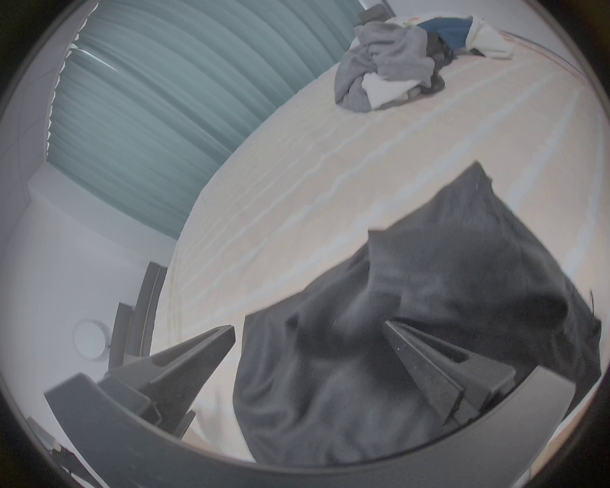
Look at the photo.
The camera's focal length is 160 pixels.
What's the distance to the surface at (308, 162) from the camera position?
1) 0.283 m 2) 0.151 m
1
Depth-wise, which is further back, the surface at (429, 191) or the surface at (212, 239)?
1) the surface at (429, 191) 2) the surface at (212, 239)
2
Distance of the surface at (353, 262) from camera < 0.3 m?
1) Yes 2) No
1
